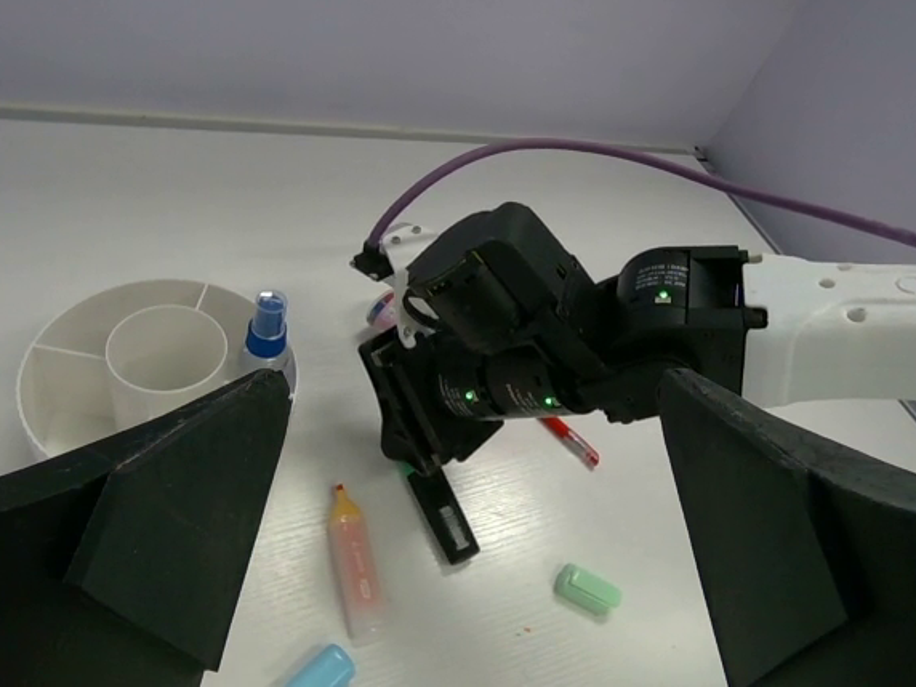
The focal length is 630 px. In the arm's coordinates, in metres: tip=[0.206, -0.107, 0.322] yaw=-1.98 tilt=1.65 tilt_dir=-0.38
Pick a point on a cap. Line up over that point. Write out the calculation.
Cap: at (333, 662)
Where the gripper would land: below the picture
Gap right in the picture ≈ 0.007 m
Gap up in the picture ≈ 0.013 m
Picture right, in the arm's axes = (cos(yaw), sin(yaw)) = (cos(-1.98), sin(-1.98)) = (-0.398, -0.917)
Picture up, in the arm's axes = (-sin(yaw), cos(yaw)) = (0.917, -0.398)
Move = gap right * picture right + gap up * picture up = 0.007 * (-0.398, -0.917) + 0.013 * (0.917, -0.398) = (0.009, -0.012) m
Goal = tip + move = (0.206, -0.107) + (0.009, -0.012) = (0.215, -0.119) m
Distance to move = sqrt(0.009^2 + (-0.012)^2) = 0.015 m
Lined up already (within 0.02 m)? 0.015 < 0.02, so yes
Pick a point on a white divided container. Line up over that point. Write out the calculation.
White divided container: at (66, 410)
Where the gripper would land: below the picture
Gap right in the picture ≈ -0.183 m
Gap up in the picture ≈ 0.131 m
Picture right, in the arm's axes = (cos(yaw), sin(yaw)) = (cos(-1.98), sin(-1.98)) = (-0.398, -0.917)
Picture up, in the arm's axes = (-sin(yaw), cos(yaw)) = (0.917, -0.398)
Move = gap right * picture right + gap up * picture up = -0.183 * (-0.398, -0.917) + 0.131 * (0.917, -0.398) = (0.193, 0.116) m
Goal = tip + move = (0.206, -0.107) + (0.193, 0.116) = (0.399, 0.009) m
Distance to move = sqrt(0.193^2 + 0.116^2) = 0.225 m
Lined up already (within 0.02 m)? 0.225 >= 0.02, so no
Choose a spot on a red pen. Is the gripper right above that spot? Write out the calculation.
Red pen: at (593, 458)
Where the gripper would land: below the picture
Gap right in the picture ≈ 0.199 m
Gap up in the picture ≈ 0.191 m
Picture right, in the arm's axes = (cos(yaw), sin(yaw)) = (cos(-1.98), sin(-1.98)) = (-0.398, -0.917)
Picture up, in the arm's axes = (-sin(yaw), cos(yaw)) = (0.917, -0.398)
Move = gap right * picture right + gap up * picture up = 0.199 * (-0.398, -0.917) + 0.191 * (0.917, -0.398) = (0.096, -0.259) m
Goal = tip + move = (0.206, -0.107) + (0.096, -0.259) = (0.302, -0.366) m
Distance to move = sqrt(0.096^2 + (-0.259)^2) = 0.276 m
Lined up (within 0.02 m)? 0.276 >= 0.02, so no
